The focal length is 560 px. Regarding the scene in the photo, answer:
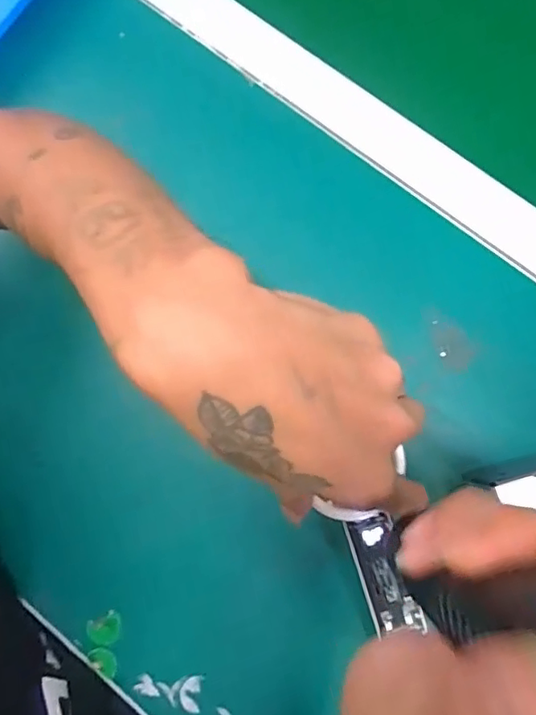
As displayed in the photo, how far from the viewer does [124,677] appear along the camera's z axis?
13.58 inches

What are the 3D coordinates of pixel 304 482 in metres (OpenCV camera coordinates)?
(0.016, 0.046, 0.214)

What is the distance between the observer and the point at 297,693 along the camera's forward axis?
332 mm

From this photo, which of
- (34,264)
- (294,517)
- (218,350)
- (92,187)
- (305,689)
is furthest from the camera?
(34,264)

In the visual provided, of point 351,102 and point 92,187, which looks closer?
point 92,187

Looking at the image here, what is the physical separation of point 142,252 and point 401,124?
0.244 metres

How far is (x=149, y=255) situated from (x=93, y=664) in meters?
0.258

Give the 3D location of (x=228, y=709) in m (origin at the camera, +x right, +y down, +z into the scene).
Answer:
(-0.017, 0.196, 0.335)

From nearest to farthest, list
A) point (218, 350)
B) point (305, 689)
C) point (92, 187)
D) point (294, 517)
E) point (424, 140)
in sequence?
point (218, 350), point (92, 187), point (294, 517), point (305, 689), point (424, 140)

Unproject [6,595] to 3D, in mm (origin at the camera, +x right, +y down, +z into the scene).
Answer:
(-144, 133, 354)

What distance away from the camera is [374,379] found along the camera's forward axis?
21.8cm

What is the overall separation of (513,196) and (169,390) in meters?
0.288

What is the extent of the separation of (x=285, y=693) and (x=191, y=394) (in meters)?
0.230

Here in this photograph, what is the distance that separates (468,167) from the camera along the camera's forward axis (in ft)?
1.200

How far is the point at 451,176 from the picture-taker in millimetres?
365

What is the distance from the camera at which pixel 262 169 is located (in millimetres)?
400

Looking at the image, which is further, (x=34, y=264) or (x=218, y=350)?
(x=34, y=264)

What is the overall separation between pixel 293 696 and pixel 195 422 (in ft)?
0.715

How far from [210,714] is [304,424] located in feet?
0.740

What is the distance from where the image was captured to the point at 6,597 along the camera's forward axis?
1.163ft

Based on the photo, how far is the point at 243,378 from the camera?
0.630 ft

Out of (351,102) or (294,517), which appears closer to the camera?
(294,517)

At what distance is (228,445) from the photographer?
204 millimetres
